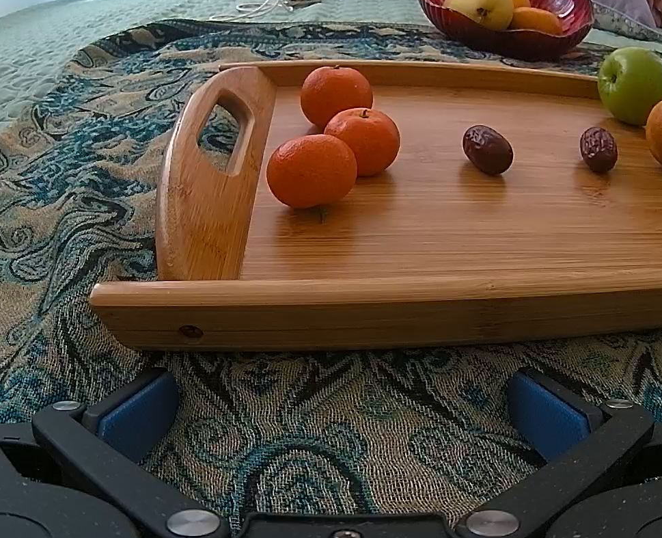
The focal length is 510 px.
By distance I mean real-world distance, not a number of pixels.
The distance from the spot at pixel <361, 358> to the spot at pixel <469, 24> is 444 millimetres.
Seen from the camera, of the spot at pixel <11, 293> and the spot at pixel <361, 358> the further one is the spot at pixel <11, 293>.
The vector from the spot at pixel <225, 273> to the spot at pixel <11, 293> has a length of 98 millimetres.
In camera coordinates, the spot at pixel <11, 239> has a depth of 214 millimetres.
